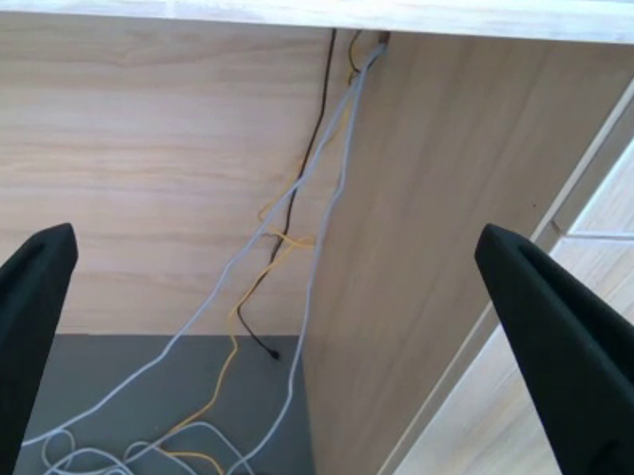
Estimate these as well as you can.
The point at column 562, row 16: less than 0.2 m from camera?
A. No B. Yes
A.
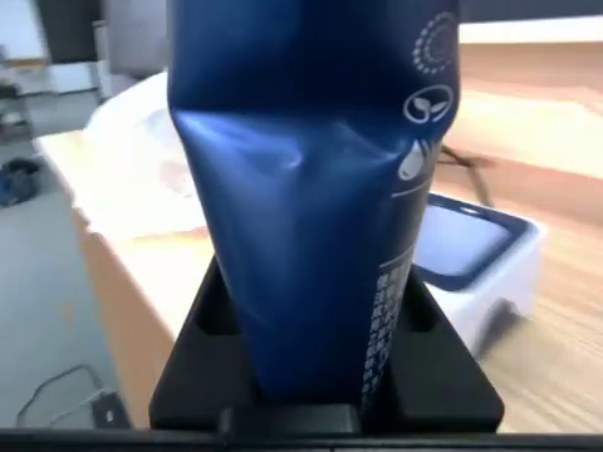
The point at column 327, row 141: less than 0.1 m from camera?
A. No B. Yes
B.
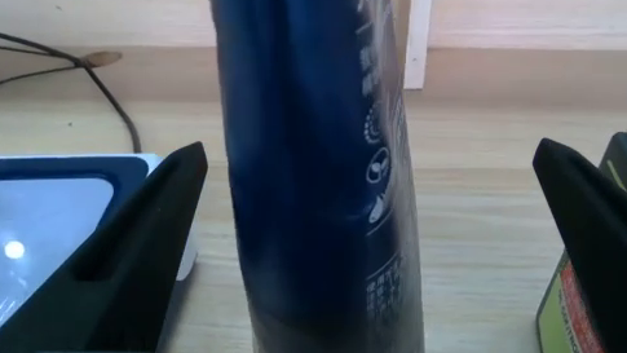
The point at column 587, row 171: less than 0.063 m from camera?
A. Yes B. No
B.
